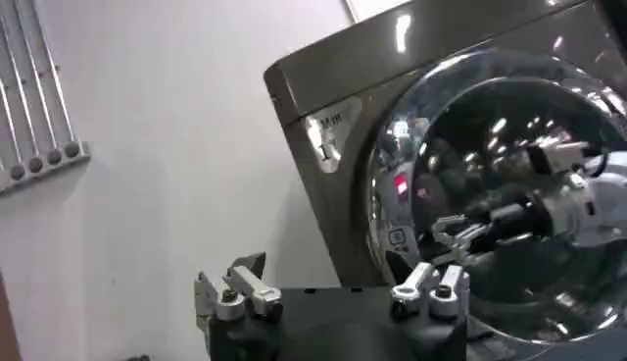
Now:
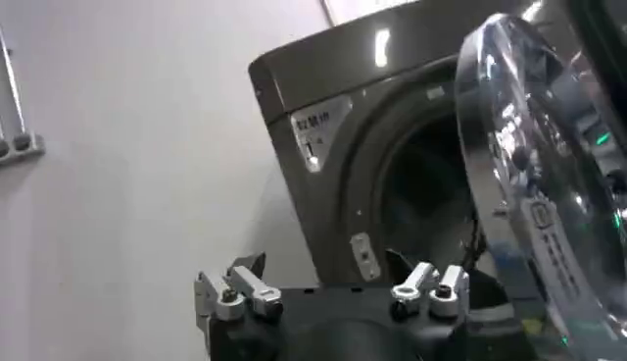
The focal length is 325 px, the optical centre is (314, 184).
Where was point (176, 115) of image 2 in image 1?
[205, 117]
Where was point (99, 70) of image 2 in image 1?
[134, 79]
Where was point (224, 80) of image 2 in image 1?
[248, 81]
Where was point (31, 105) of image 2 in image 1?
[78, 116]
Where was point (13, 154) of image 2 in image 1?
[65, 161]
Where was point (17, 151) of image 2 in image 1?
[68, 158]
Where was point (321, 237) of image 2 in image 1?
[338, 234]
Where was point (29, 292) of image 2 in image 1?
[86, 285]
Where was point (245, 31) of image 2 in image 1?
[266, 32]
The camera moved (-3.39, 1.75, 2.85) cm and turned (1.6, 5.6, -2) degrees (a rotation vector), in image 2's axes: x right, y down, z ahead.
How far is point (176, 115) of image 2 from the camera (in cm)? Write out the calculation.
Same point in image 1: (205, 117)
Lens distortion: small
Corrected for the turn = (205, 117) rotated by (-1.6, -5.6, 2) degrees = (171, 120)
Disparity in x = 171 − 176 = -5 px, too small to triangulate
Depth by eye ≈ 142.6 cm
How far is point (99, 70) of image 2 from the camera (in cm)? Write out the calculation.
Same point in image 1: (134, 79)
Lens distortion: small
Corrected for the turn = (134, 79) rotated by (-1.6, -5.6, 2) degrees = (96, 76)
Disparity in y = 76 − 70 = 6 px, too small to triangulate
Depth by eye ≈ 144.7 cm
